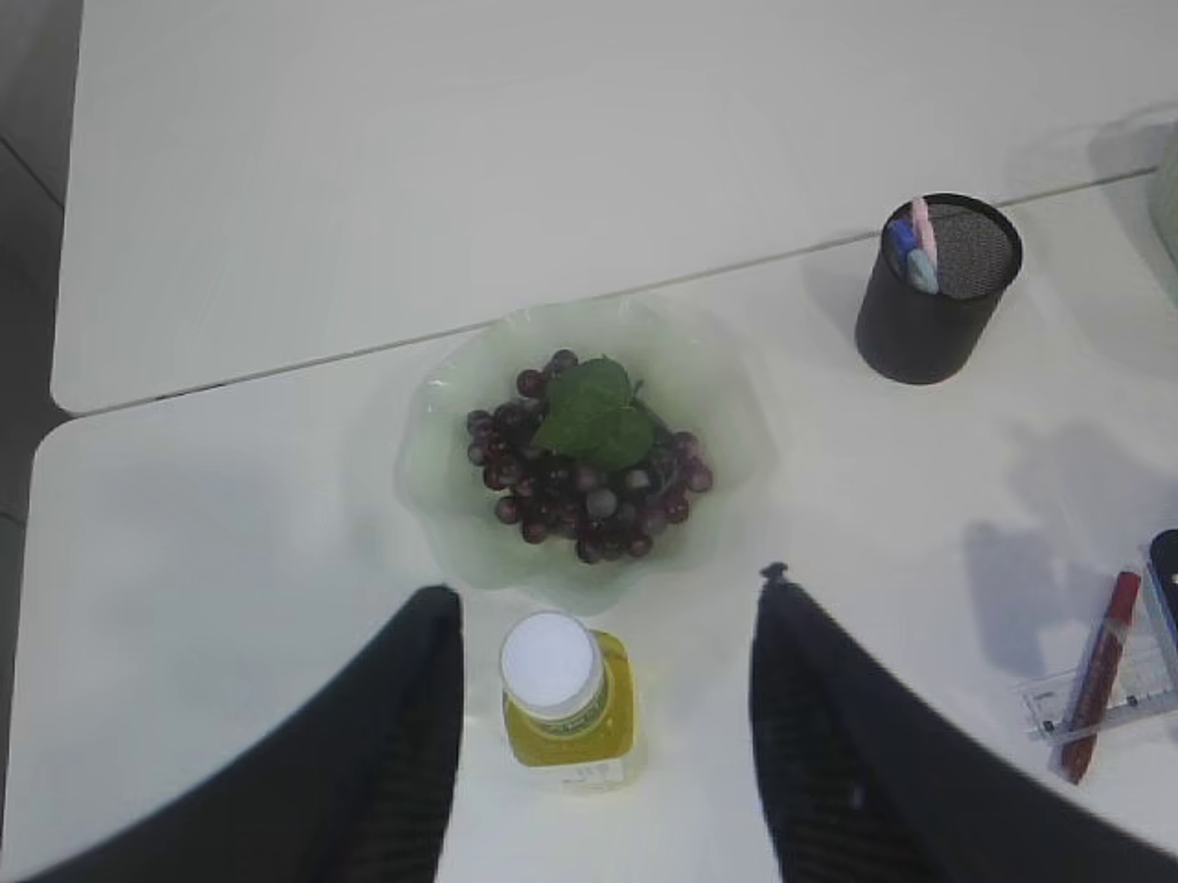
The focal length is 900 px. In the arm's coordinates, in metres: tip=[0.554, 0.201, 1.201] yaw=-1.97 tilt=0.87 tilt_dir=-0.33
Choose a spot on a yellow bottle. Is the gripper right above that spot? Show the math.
Yellow bottle: at (567, 696)
Where the gripper would land: (653, 848)
Gap right in the image ≈ -0.030 m
Gap up in the image ≈ 0.042 m
Image right, in the arm's axes = (cos(yaw), sin(yaw)) = (cos(-1.97), sin(-1.97)) = (-0.389, -0.921)
Image up, in the arm's axes = (-sin(yaw), cos(yaw)) = (0.921, -0.389)
Move = gap right × image right + gap up × image up = -0.030 × (-0.389, -0.921) + 0.042 × (0.921, -0.389) = (0.050, 0.011) m
New position = tip + move = (0.554, 0.201) + (0.050, 0.011) = (0.604, 0.212) m
Length of the move = √(0.050² + 0.011²) = 0.051 m
Lined up (within 0.02 m)? 0.051 ≥ 0.02, so no
